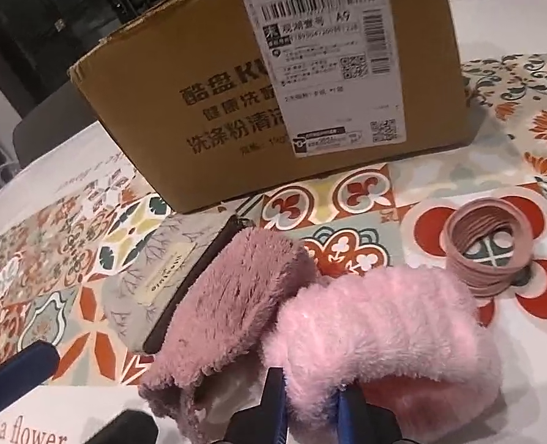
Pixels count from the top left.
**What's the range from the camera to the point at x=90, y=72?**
Approximately 20.8 centimeters.

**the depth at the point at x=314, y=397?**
Approximately 9.7 centimeters.

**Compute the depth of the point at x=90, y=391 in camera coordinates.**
Approximately 21.5 centimeters.

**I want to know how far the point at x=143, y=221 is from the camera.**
Approximately 32.7 centimeters.

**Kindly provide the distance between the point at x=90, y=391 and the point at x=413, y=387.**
Approximately 21.0 centimeters.

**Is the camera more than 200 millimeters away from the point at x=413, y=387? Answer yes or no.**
No.

